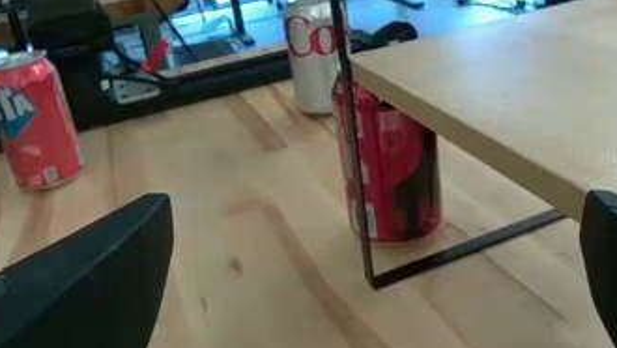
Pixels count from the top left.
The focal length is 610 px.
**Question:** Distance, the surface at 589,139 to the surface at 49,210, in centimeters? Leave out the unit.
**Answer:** 50.1

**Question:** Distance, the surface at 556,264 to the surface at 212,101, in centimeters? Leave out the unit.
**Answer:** 50.5

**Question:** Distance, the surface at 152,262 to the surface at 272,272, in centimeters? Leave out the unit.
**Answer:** 33.0

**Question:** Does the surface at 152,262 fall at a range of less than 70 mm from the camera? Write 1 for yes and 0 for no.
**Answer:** 0

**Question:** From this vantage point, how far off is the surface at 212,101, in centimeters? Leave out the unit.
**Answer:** 76.7

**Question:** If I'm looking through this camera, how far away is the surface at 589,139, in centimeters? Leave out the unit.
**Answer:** 20.6

